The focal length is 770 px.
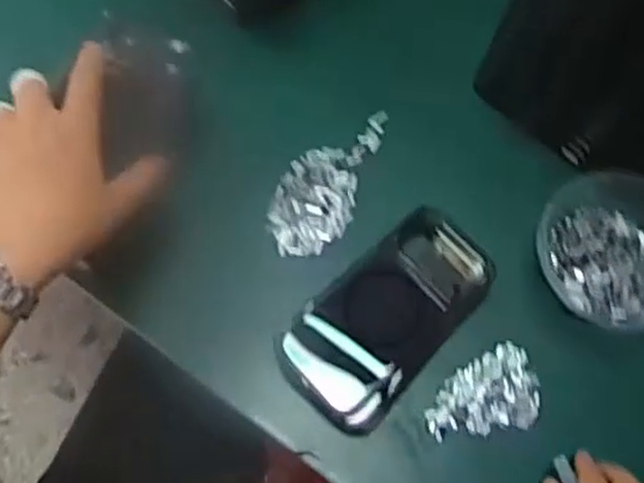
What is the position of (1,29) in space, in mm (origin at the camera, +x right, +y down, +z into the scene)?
(-764, -506, 1875)

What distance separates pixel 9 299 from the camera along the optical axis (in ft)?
1.29

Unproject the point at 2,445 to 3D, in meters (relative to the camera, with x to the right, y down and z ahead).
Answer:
(-0.514, 0.329, 1.265)

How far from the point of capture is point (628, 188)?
0.52 m

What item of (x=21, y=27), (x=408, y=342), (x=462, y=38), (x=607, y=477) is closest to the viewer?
(x=607, y=477)

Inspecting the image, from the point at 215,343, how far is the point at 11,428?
0.81 m

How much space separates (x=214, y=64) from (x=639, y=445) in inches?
16.85

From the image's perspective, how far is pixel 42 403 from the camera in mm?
1274

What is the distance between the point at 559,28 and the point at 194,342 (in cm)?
36.2

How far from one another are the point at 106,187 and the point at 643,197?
0.35 metres

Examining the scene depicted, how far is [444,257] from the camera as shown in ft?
1.76

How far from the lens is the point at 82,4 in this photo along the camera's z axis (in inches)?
74.63

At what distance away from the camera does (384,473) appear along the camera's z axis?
0.51 metres

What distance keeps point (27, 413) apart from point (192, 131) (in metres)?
0.84

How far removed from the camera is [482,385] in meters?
0.53

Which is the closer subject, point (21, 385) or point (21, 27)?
point (21, 385)

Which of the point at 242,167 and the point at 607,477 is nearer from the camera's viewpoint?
the point at 607,477

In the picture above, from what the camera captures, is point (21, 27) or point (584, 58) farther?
point (21, 27)

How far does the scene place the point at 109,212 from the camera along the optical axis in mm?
448

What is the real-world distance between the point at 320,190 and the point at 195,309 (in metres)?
0.15

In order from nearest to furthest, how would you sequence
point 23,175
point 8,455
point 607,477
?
1. point 23,175
2. point 607,477
3. point 8,455

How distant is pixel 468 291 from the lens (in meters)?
0.53

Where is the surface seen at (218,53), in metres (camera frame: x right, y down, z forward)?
(-0.082, -0.149, 0.616)
